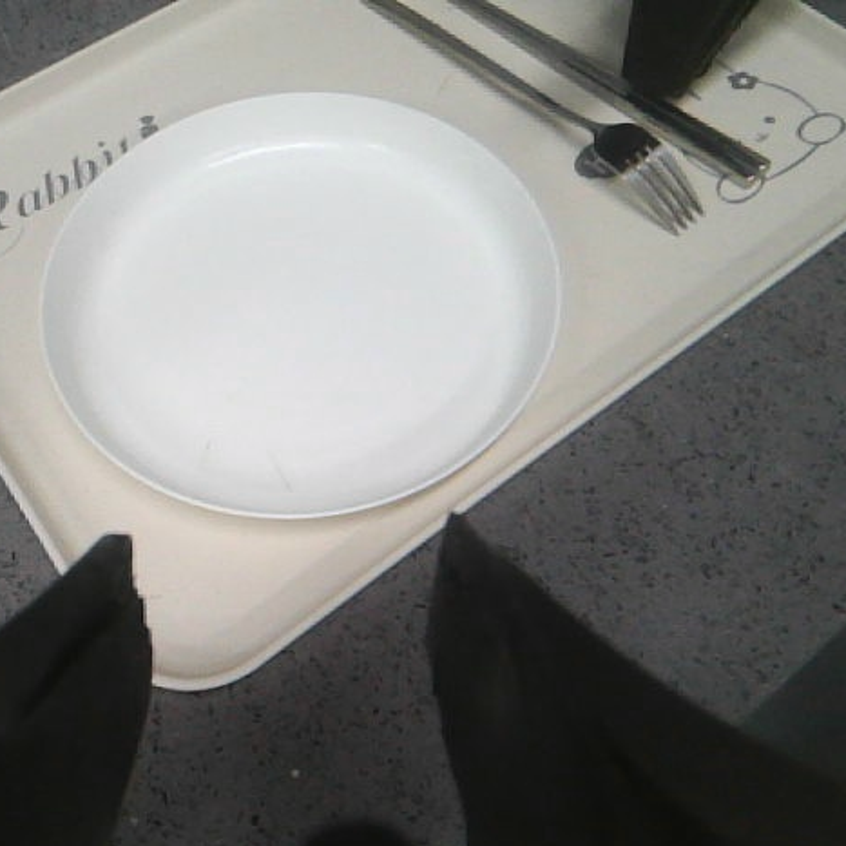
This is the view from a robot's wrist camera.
is the round shallow white plate over 280 millimetres wide
no
So how far away from us is the round shallow white plate in this picture?
331 millimetres
